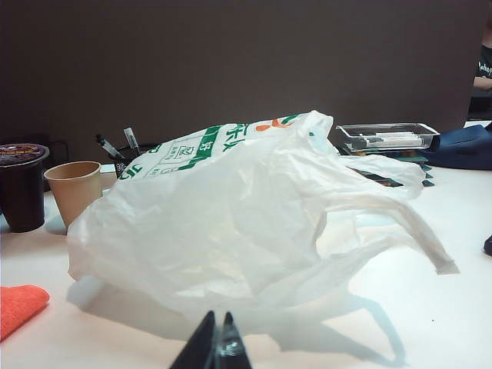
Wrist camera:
What sign is the orange cloth seen at (x=19, y=307)'s horizontal offset from centre if leftward counts as positive, positive or negative?
Answer: positive
To push the paper cup seen at (x=74, y=193) toward the gripper, which side of it should your hand go on, left or right, as seen from the camera?
Answer: left
If grasping right here misses the paper cup seen at (x=74, y=193), was the gripper too far to the right or left in the camera view?
Answer: right
